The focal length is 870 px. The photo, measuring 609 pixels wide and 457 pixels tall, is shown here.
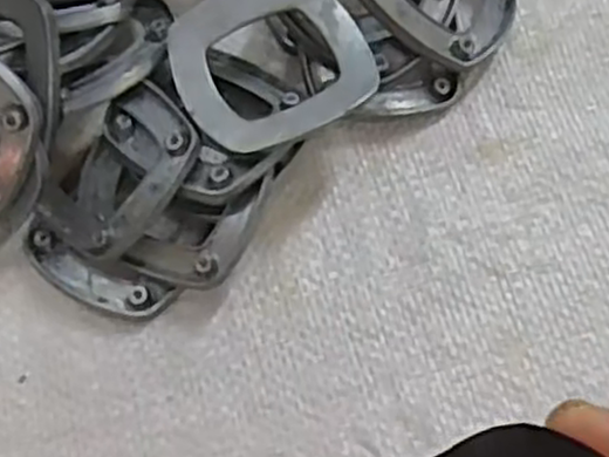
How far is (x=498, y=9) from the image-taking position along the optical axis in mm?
311

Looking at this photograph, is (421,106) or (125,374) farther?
(421,106)

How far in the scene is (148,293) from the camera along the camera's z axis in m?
0.281

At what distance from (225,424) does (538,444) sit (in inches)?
4.58

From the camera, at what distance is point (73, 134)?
0.307 m

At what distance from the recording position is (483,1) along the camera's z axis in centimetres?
31.3

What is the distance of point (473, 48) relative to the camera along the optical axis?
0.300 meters

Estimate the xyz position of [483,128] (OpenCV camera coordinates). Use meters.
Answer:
(0.062, -0.035, 0.304)

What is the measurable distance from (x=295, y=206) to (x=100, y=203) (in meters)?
0.065

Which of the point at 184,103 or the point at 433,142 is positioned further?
the point at 433,142

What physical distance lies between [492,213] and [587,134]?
0.148ft

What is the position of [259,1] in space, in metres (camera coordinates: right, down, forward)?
(-0.015, -0.074, 0.284)

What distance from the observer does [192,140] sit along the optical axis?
0.891 feet

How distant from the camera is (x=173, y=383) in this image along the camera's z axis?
0.908 ft

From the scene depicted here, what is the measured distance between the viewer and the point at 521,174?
29.9 centimetres

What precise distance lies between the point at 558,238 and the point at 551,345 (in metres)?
0.036

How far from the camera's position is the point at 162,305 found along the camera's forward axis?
0.282 metres

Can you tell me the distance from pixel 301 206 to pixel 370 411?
2.83 inches

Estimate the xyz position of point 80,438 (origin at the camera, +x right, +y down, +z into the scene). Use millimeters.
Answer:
(-69, 65, 272)

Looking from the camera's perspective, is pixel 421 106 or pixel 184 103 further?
pixel 421 106

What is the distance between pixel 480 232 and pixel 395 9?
80 mm
